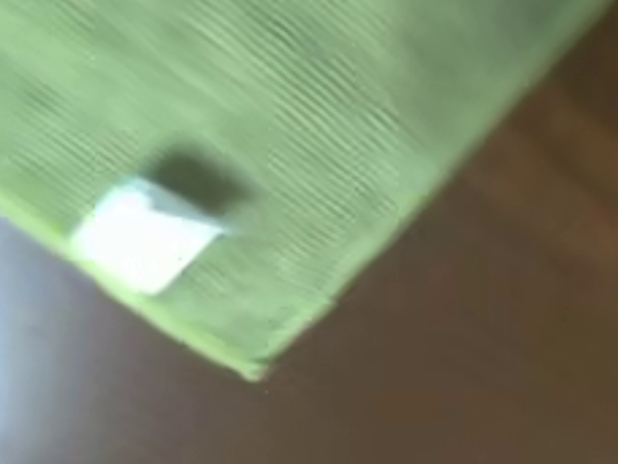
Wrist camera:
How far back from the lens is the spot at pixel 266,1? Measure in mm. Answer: About 194 mm
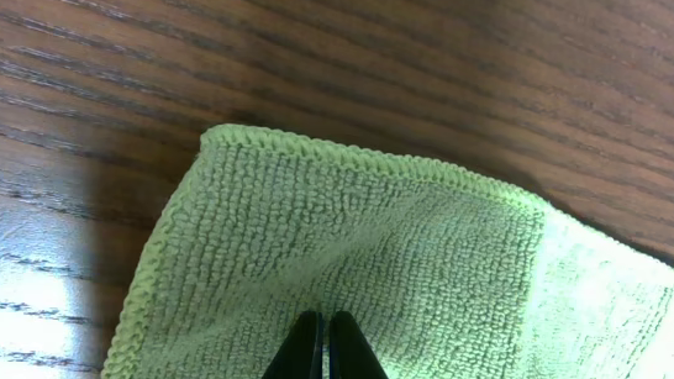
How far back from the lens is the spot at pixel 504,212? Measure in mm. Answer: About 104 mm
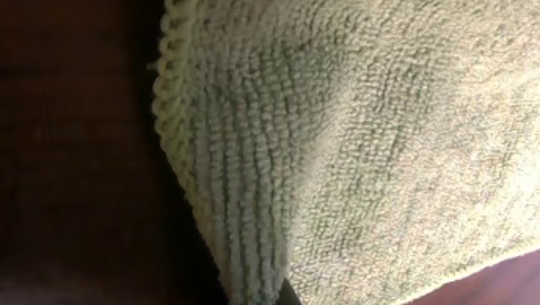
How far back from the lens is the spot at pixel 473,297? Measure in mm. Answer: About 184 mm
